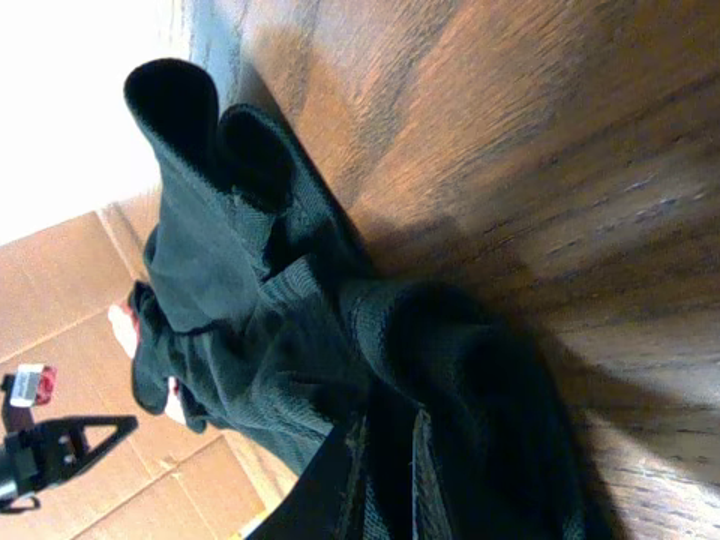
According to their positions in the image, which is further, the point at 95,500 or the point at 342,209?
the point at 95,500

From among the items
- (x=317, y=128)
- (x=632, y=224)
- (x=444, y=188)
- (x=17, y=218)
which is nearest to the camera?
(x=632, y=224)

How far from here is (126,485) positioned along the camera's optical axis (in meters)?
1.105

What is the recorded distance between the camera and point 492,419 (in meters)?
0.086

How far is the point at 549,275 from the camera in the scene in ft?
0.239

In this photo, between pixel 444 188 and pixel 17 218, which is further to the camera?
pixel 17 218

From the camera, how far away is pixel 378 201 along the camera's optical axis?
104 millimetres

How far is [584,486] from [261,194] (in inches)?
3.91

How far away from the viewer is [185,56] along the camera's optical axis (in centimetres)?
15.9

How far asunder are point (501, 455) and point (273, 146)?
89 mm

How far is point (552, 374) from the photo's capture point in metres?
0.083

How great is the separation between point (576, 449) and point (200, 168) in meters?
0.106

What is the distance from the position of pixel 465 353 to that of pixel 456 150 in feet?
0.112

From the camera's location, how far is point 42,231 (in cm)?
112.7

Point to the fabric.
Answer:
[290, 345]

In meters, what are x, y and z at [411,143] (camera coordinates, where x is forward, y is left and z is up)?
(0.085, -0.009, 0.022)

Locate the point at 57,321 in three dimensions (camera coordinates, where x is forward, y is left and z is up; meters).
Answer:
(1.114, 0.666, -0.114)

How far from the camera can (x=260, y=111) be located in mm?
122
